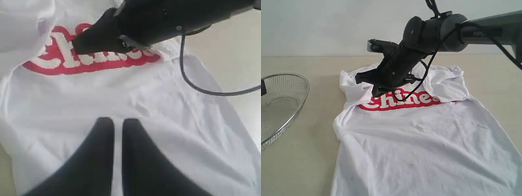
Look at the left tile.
Which has the larger distance to the camera, the point at (100, 101) or the point at (74, 174)?
The point at (100, 101).
Find the depth of the white T-shirt at pixel (113, 102). Report lengths in centimeters.
48.3 cm.
What's the z-distance of the point at (148, 152) from the camera? Report lengths in centimeters.
9.0 cm.
Now find how far the white T-shirt at pixel (113, 102) is from the point at (236, 122). Report lengths in centimeters.
27.0 cm.
